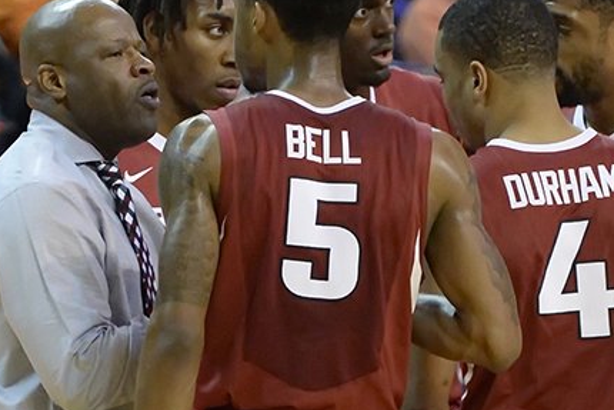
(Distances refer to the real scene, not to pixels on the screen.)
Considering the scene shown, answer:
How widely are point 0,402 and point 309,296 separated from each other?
3.23 feet

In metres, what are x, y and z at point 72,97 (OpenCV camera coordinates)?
(-0.55, -0.25, 7.74)

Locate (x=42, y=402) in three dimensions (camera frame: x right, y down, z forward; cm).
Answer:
(-59, 44, 741)

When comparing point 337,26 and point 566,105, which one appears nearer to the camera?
point 337,26

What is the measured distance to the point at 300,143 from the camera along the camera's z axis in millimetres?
6785

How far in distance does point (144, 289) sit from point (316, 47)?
0.95 meters

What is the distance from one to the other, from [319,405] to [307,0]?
837mm

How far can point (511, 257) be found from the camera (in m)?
7.42

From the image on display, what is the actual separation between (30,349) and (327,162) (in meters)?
0.86

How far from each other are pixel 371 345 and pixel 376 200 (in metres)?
0.31

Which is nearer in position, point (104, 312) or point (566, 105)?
point (104, 312)

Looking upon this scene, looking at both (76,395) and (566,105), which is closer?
(76,395)

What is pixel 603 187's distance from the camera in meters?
7.48

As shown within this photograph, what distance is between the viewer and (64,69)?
773 centimetres

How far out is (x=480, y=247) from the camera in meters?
6.89

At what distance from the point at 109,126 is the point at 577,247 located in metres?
1.16

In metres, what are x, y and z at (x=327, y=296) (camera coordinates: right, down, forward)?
(0.04, 0.19, 6.78)

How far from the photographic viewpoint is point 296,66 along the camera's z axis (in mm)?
6991

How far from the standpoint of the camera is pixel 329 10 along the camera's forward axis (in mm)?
6928

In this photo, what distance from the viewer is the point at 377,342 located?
6896mm

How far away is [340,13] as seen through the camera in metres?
6.96
